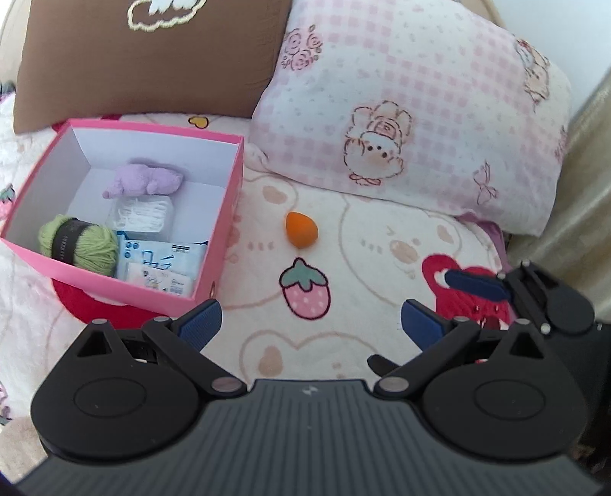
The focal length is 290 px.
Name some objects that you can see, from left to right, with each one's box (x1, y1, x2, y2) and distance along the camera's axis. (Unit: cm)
- pink box: [0, 119, 243, 317], 32.4 cm
- green yarn ball: [38, 215, 118, 277], 26.0 cm
- purple plush toy: [102, 164, 183, 198], 32.2 cm
- clear plastic container: [106, 195, 174, 242], 33.3 cm
- blue white wipes packet: [115, 231, 207, 282], 31.8 cm
- small white packet: [126, 263, 193, 297], 28.2 cm
- pink white pillow: [246, 0, 570, 235], 38.6 cm
- orange ball: [286, 211, 318, 249], 37.1 cm

